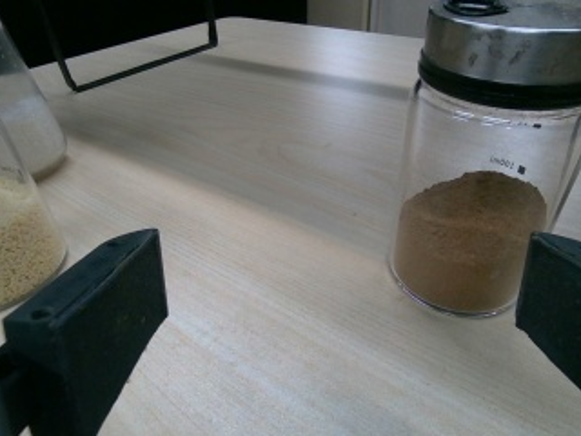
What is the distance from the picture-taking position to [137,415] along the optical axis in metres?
0.134

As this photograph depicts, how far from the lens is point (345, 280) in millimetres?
179

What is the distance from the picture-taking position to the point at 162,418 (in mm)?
133

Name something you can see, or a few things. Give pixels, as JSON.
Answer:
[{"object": "steel-lidded glass jar", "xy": [500, 171]}]

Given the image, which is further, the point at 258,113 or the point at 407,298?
the point at 258,113

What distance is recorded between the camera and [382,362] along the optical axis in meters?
0.145

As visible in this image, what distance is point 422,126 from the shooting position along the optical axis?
0.129 metres

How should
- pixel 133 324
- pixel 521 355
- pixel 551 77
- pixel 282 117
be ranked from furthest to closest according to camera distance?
pixel 282 117
pixel 521 355
pixel 551 77
pixel 133 324

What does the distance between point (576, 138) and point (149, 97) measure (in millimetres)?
350

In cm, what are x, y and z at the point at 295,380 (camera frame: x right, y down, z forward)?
(0.2, 5.9, 14.2)

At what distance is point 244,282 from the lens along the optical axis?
181 mm

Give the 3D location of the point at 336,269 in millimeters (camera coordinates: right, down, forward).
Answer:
(22, 24, 184)

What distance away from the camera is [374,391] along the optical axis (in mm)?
137

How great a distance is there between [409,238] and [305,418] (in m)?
0.077

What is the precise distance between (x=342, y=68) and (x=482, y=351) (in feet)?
1.139

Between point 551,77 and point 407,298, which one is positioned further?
point 407,298

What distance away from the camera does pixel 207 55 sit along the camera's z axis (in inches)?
18.70

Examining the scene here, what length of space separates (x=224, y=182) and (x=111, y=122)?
5.75 inches
